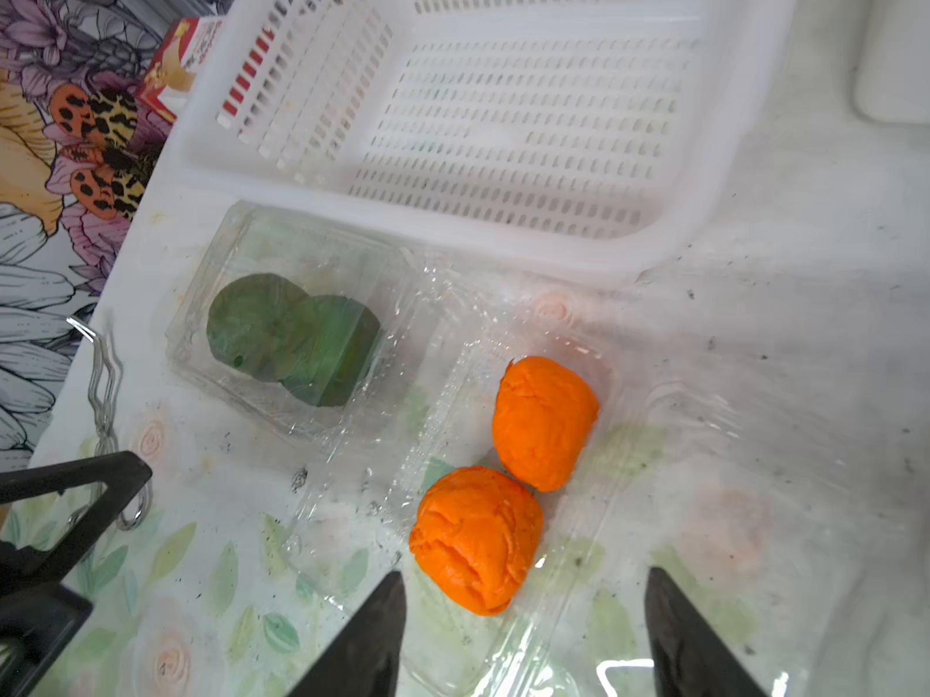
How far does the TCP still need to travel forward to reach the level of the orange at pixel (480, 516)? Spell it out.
Eight centimetres.
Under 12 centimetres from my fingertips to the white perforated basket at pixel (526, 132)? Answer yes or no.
No.
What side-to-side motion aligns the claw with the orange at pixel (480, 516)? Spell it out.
Left by two centimetres.
